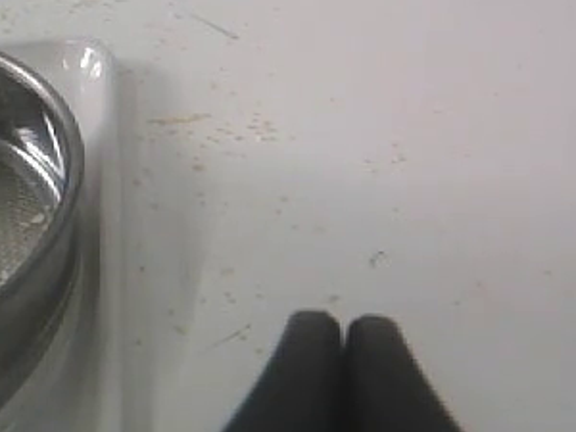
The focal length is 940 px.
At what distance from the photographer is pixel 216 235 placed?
1.233 feet

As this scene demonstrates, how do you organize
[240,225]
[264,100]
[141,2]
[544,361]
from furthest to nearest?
[141,2] > [264,100] > [240,225] > [544,361]

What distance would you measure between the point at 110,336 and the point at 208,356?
3.4 centimetres

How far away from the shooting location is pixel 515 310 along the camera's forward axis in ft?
1.118

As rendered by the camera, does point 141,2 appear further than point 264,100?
Yes

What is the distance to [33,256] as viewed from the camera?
0.298m

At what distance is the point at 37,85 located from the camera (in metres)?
0.361

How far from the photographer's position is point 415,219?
0.378 metres

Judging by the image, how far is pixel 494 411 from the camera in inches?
12.19

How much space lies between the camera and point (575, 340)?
0.330m

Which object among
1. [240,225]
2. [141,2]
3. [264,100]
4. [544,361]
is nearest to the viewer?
[544,361]

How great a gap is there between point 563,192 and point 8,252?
0.722 feet

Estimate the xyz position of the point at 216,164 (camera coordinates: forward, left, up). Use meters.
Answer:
(0.408, 0.031, 0.022)

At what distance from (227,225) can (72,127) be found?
7.3 centimetres

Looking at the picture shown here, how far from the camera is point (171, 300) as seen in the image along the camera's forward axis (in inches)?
13.83

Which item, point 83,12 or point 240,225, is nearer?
point 240,225

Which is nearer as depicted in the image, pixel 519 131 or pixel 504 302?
pixel 504 302

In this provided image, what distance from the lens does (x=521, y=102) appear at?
1.429 feet

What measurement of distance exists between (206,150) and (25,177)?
7.6cm

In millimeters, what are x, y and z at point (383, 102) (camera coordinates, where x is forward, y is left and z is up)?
(439, -44, 53)

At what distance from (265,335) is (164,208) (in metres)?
0.080

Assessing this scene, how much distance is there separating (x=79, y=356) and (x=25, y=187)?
9.0 centimetres

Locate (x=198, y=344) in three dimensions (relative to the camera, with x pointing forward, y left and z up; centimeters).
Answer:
(33.6, 3.1, -4.4)
